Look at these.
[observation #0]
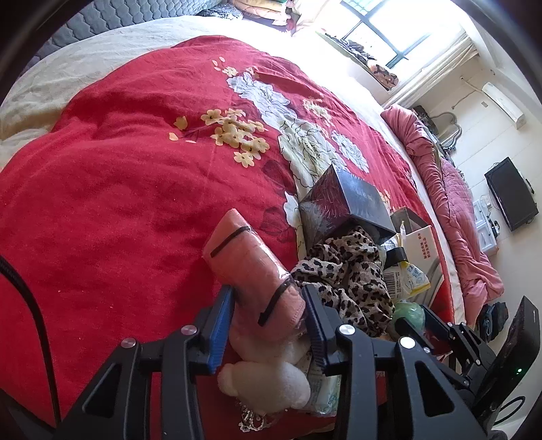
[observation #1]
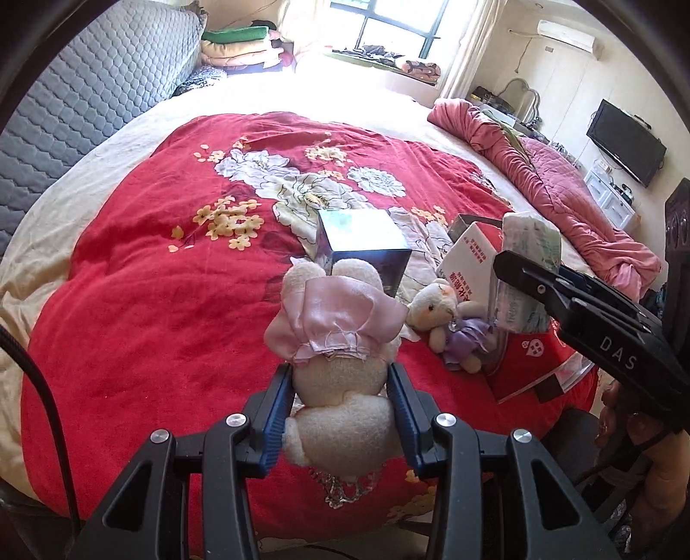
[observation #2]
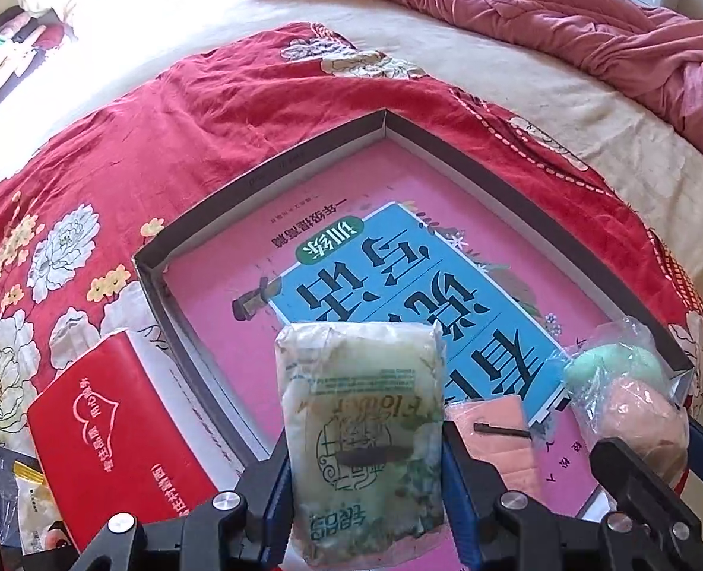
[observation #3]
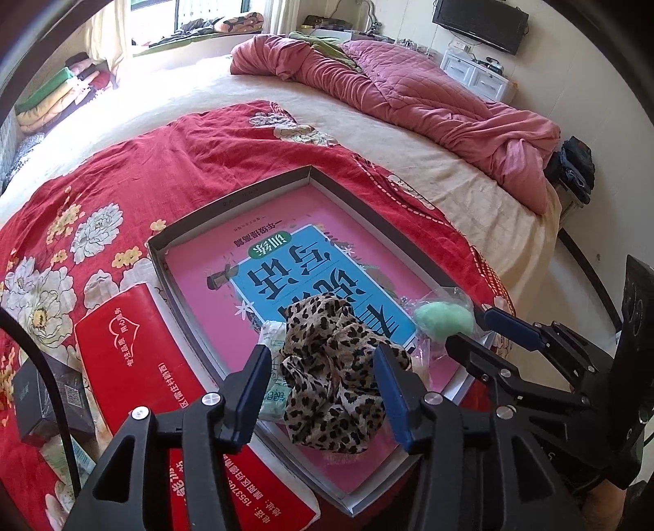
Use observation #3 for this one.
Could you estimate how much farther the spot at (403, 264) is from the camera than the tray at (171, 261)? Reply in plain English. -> 2.1 inches more distance.
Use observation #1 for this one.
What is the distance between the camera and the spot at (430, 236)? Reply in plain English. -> About 14.0 inches from the camera.
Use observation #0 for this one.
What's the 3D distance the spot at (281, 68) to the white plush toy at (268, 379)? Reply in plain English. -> That's roughly 23.1 inches.
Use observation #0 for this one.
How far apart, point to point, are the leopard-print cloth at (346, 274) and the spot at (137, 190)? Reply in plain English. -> It's about 6.8 inches.
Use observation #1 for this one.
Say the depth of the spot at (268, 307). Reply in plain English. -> 9.1 inches from the camera.
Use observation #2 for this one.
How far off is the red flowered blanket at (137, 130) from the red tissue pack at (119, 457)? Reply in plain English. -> Estimated: 16.1 inches.
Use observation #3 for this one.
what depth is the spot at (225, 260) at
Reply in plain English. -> The spot at (225, 260) sits about 9.4 inches away.
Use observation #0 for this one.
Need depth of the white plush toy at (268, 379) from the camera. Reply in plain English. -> Around 3.8 inches.
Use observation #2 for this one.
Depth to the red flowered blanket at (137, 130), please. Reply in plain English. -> It's about 14.3 inches away.
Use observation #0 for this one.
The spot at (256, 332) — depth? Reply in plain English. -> Looks like 4.5 inches.
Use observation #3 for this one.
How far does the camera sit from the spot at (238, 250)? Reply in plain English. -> The spot at (238, 250) sits about 9.8 inches away.
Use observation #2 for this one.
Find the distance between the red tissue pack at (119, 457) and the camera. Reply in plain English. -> About 3.9 inches from the camera.
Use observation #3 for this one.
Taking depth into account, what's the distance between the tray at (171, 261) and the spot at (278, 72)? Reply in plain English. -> Roughly 33.2 inches.
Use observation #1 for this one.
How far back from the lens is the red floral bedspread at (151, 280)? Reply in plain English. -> It's about 8.1 inches away.
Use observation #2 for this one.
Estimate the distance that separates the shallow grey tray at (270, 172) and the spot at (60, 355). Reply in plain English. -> Somewhere around 8.2 inches.
